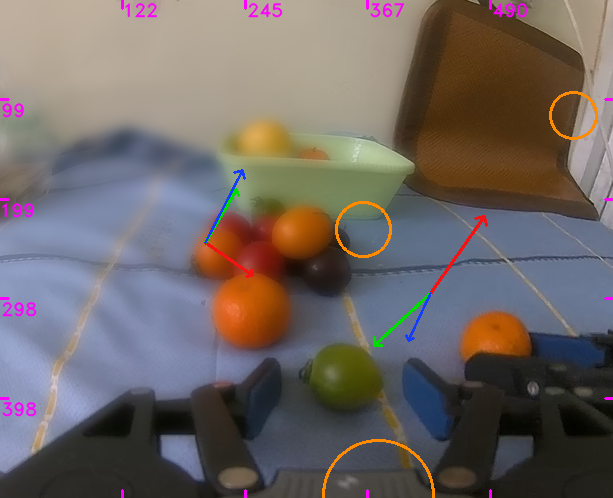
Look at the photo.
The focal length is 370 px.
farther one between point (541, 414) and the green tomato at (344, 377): The green tomato at (344, 377).
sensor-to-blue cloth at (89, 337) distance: 17.2 centimeters.
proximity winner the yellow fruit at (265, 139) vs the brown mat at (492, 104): The yellow fruit.
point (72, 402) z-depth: 13.4 centimeters.
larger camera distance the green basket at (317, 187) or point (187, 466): The green basket at (317, 187).
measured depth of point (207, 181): 38.9 centimeters.
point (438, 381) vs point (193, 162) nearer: Point (438, 381).
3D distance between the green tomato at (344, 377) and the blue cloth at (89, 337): 13.7 centimeters.
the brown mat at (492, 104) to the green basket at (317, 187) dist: 36.8 centimeters.
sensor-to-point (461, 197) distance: 42.6 centimeters.
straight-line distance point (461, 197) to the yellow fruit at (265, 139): 24.3 centimeters.
